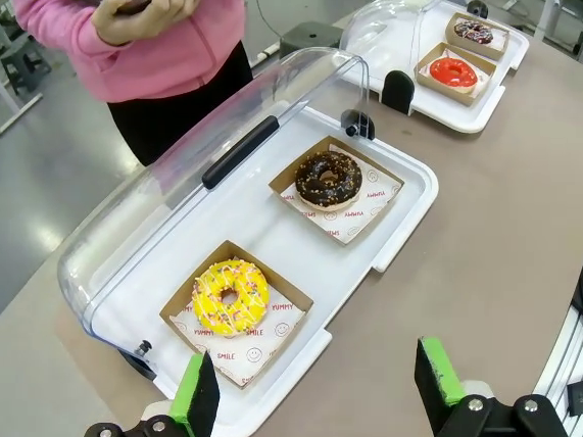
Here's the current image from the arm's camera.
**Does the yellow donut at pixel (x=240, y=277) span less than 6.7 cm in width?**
no

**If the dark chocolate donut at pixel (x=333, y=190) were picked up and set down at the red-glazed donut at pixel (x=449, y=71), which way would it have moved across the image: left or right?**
right

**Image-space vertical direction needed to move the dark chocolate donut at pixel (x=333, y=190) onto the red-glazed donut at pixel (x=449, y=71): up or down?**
up

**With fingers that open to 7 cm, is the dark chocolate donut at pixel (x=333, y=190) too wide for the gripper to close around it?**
yes

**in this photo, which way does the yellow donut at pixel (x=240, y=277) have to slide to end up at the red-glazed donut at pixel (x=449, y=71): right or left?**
right

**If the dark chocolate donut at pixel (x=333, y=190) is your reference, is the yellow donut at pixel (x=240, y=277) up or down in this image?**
down

